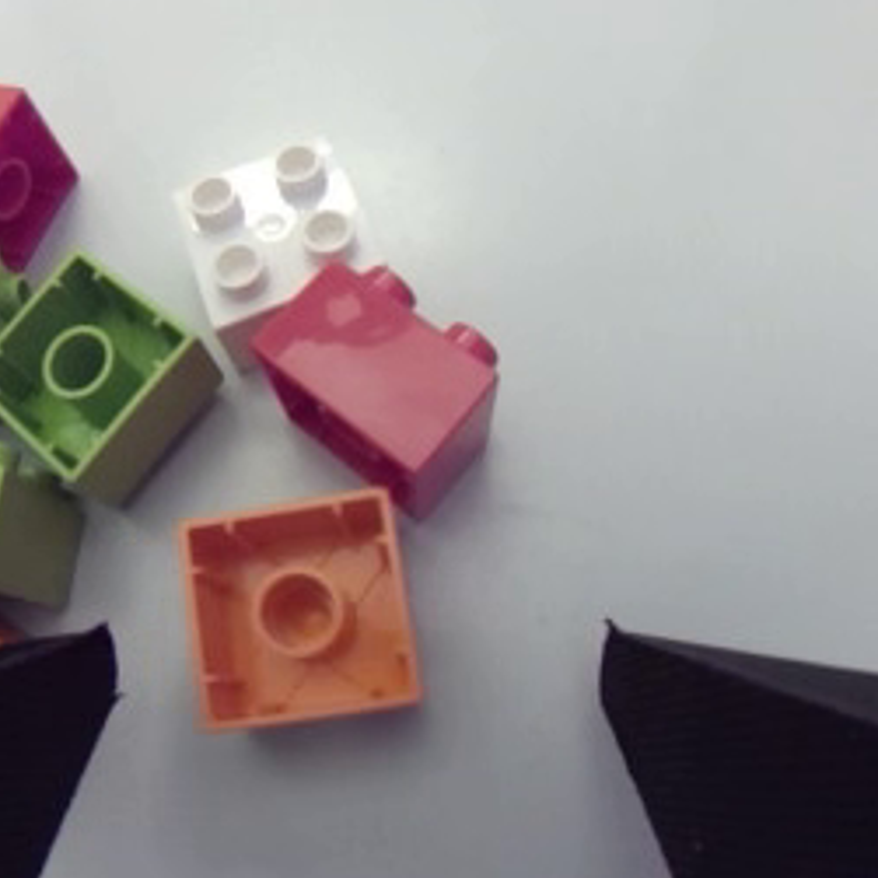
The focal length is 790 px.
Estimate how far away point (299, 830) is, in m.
0.122
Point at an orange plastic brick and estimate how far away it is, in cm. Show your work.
Pixel: (299, 613)
Edges: (191, 626), (405, 596)
Apparent span = sqrt((405 - 191)**2 + (626 - 596)**2) = 216 px
Real span ~ 3.2 cm
Depth = focal length * real span / apparent span = 790 * 3.2 / 216 = 11.7 cm
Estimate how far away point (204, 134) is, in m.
0.167
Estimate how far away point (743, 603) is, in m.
0.125
